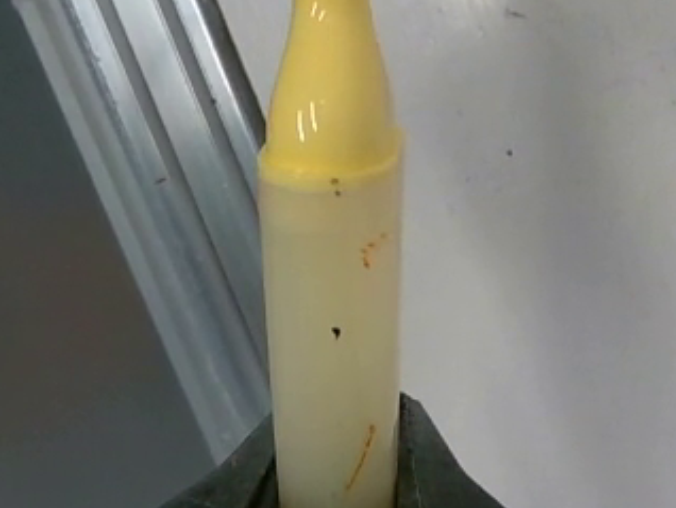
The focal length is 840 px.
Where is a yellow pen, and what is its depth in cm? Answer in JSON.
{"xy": [332, 149], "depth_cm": 7.8}
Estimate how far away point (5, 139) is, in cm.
39.8
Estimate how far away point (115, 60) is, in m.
0.36
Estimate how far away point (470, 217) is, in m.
0.32
